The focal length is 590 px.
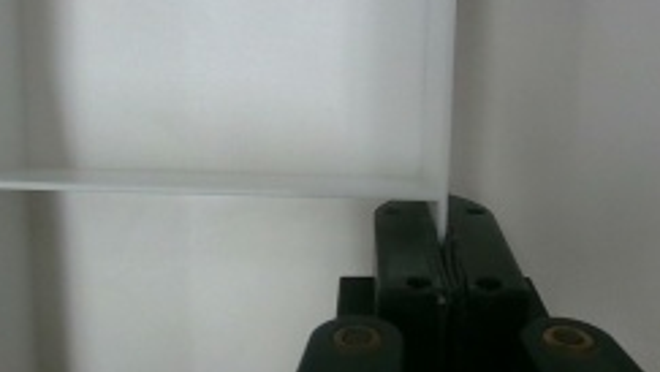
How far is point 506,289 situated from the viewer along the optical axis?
79mm

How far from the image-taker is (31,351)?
0.179 m

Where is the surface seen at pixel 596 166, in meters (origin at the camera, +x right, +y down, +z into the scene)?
(0.077, -0.006, 0.166)

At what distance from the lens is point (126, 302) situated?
179 mm

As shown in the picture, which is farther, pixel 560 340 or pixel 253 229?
pixel 253 229

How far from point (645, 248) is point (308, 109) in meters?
0.106

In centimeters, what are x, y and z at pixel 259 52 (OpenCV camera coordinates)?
(-2.0, -3.8, 17.3)

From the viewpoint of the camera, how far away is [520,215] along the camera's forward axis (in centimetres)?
16.8

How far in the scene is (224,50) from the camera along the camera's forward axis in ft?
0.572

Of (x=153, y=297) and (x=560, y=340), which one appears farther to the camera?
(x=153, y=297)

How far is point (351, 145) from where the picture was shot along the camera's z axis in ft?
0.563

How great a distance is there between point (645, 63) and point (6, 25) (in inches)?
7.10

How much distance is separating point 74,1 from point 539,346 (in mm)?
163

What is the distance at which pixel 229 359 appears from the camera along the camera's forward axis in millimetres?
176

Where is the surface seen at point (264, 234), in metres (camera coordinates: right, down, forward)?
(-0.019, 0.014, 0.173)

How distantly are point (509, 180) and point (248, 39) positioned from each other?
0.279 ft

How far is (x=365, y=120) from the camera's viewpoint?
0.171m

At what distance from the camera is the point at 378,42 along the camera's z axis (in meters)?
0.169

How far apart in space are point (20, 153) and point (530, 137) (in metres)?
0.148

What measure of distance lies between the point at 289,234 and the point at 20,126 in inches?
3.31
